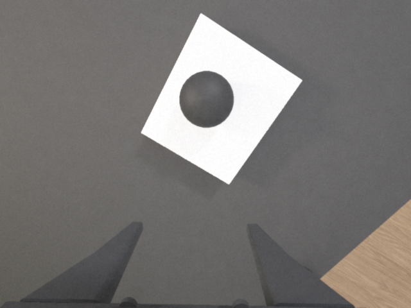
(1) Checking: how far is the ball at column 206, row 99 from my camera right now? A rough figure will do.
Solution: The z-distance from the camera to the ball at column 206, row 99 is 20 centimeters.
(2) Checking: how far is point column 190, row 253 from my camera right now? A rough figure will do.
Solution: The z-distance from the camera to point column 190, row 253 is 40 centimeters.
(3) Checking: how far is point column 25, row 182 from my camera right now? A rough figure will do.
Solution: The z-distance from the camera to point column 25, row 182 is 38 centimeters.
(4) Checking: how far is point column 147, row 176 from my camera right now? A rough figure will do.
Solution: The z-distance from the camera to point column 147, row 176 is 36 centimeters.
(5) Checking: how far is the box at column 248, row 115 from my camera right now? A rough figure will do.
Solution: The z-distance from the camera to the box at column 248, row 115 is 27 centimeters.
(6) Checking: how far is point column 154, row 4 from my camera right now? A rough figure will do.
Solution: The z-distance from the camera to point column 154, row 4 is 28 centimeters.
